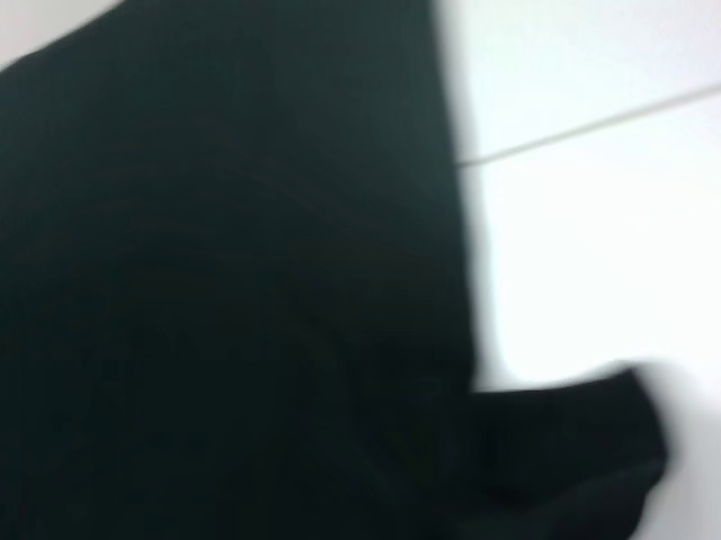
Estimate depth: the surface at [109, 410]. In cm, please.

40.3 cm

What distance is the surface at [384, 330] from the camera at (cm)?

33.9 cm

what's the real distance the surface at [412, 36] to the surface at [655, 370]
In cm, please.

24.7 cm

